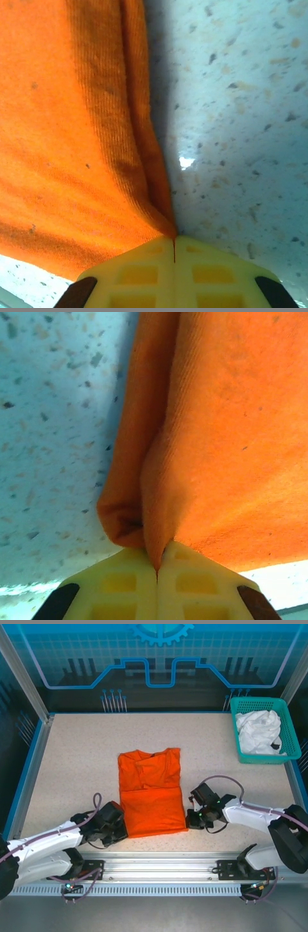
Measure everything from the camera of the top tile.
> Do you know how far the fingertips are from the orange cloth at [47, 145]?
Measured at the fingertips, my distance to the orange cloth at [47, 145] is 63 millimeters.
